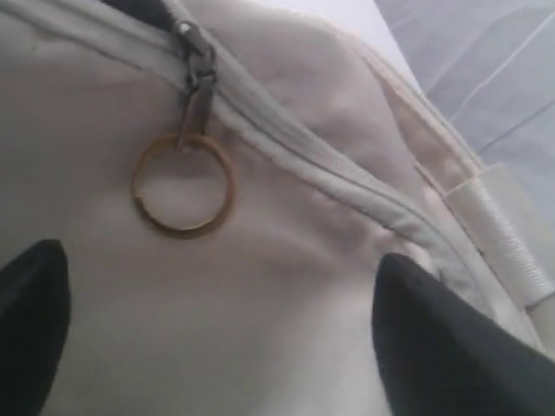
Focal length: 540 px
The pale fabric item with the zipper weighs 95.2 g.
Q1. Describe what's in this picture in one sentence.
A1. A close-up of a pale pinkish fabric item with a zipper that has a ring on its pull, with two dark gripper fingertips at the lower edges.

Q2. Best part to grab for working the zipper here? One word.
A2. Ring

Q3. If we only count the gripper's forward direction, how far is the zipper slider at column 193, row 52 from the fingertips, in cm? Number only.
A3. 3.5

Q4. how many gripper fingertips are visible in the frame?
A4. Two fingertips

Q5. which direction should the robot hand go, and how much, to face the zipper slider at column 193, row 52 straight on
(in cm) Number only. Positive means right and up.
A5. [-0.7, 4.6]

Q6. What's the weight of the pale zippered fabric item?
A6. The pale zippered fabric item weighs 95.2 g.

